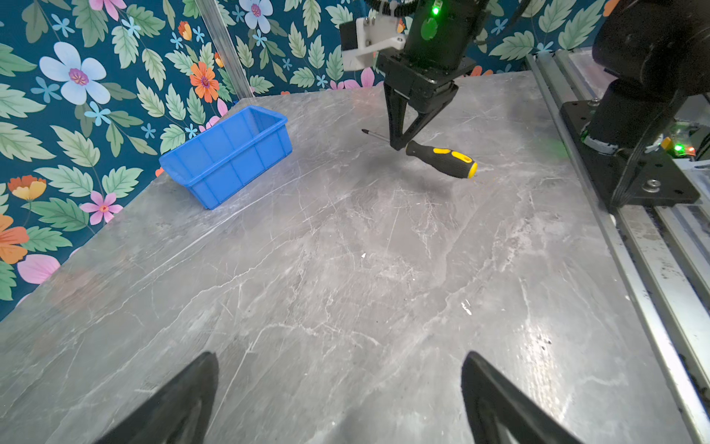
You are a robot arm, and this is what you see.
Centering the tool tip on the blue bin at (210, 167) calls for a sideways translation of 19.6 cm to the left.
The gripper-frame move from the fingertips to the screwdriver at (455, 164) is 12.7 cm to the right, 2.0 cm up and 20.9 cm forward.
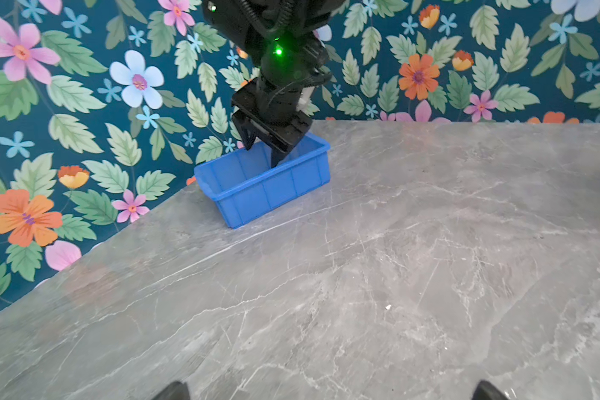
Centering the tool tip on the blue bin at (247, 187) calls for a sideways translation of 12.4 cm to the left.
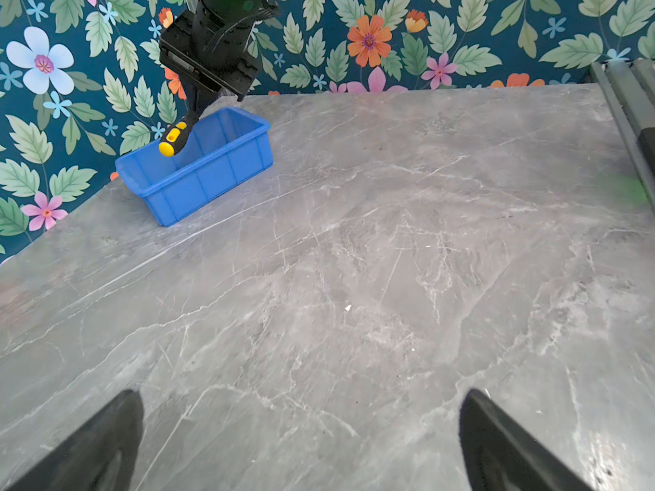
Centering the tool tip on the blue bin at (226, 153) calls for a sideways translation of 10.3 cm to the left.
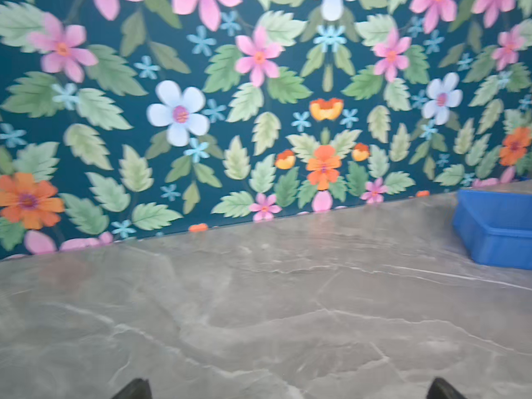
Centering the tool tip on the blue bin at (519, 236) calls for a sideways translation of 32.0 cm to the right.
